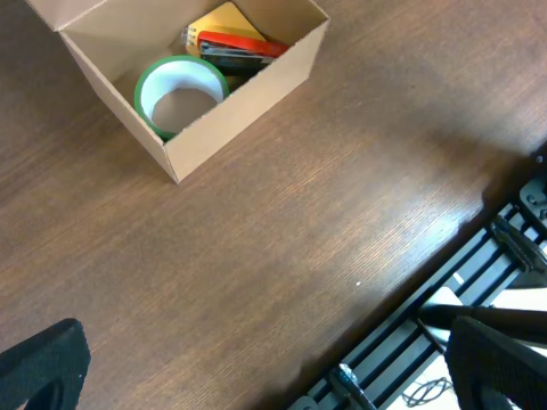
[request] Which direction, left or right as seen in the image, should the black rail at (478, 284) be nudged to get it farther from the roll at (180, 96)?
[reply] right
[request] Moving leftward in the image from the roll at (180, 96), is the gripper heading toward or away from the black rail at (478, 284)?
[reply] away from
